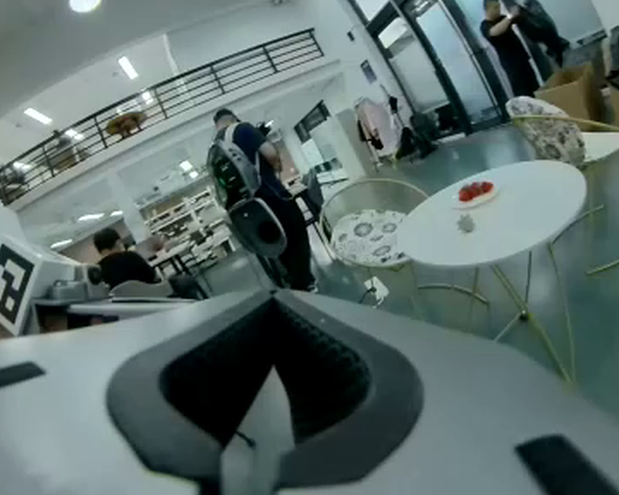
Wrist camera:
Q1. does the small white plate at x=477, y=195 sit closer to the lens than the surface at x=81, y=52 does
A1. yes

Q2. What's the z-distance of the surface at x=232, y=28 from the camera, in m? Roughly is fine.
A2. 4.10 metres

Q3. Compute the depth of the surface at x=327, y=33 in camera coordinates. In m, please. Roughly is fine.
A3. 4.44 metres

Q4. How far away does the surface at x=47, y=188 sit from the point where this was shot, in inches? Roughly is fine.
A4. 136 inches

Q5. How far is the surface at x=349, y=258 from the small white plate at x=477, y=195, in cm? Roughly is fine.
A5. 57 centimetres

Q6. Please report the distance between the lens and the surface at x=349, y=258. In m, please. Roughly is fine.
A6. 1.12 metres

